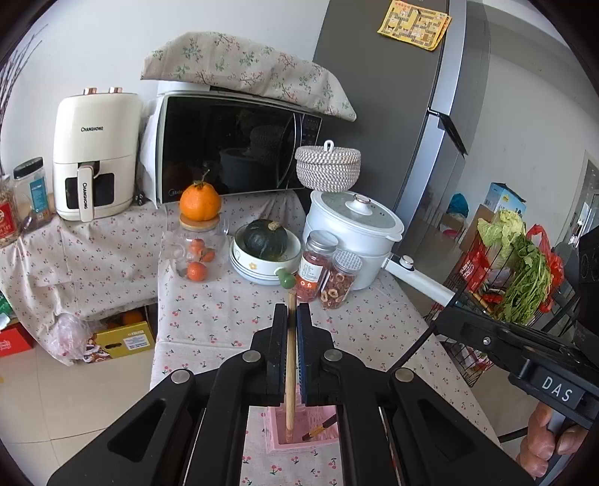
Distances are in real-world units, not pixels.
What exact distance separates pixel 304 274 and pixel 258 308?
113 millimetres

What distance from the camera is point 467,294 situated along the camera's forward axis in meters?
0.49

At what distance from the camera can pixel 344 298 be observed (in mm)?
480

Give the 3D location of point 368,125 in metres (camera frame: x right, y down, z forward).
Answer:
(0.264, -0.439, 0.679)

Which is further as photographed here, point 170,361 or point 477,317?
point 170,361

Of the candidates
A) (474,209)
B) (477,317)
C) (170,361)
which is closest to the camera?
(477,317)

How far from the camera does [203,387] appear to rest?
66 millimetres

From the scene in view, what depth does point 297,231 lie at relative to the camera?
0.78m

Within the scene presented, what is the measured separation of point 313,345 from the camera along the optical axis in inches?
3.39

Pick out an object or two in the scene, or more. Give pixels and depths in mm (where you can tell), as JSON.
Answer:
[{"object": "white pot", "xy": [351, 239], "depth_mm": 454}, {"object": "cherry-print tablecloth", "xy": [224, 313], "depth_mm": 410}, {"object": "pink utensil holder", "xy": [277, 433], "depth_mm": 178}, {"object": "light wooden chopstick", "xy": [290, 358]}, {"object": "dark squash", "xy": [265, 250], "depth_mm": 477}]

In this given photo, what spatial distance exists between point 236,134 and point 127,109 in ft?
0.91

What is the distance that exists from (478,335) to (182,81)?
0.51 meters

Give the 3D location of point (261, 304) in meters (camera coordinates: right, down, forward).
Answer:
(-0.064, 0.106, 0.452)

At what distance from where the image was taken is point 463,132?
2.301 ft

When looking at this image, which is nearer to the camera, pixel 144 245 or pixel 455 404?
pixel 455 404

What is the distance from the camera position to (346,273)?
0.43 meters

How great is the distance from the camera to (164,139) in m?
0.37

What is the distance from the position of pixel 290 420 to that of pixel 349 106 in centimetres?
72.2
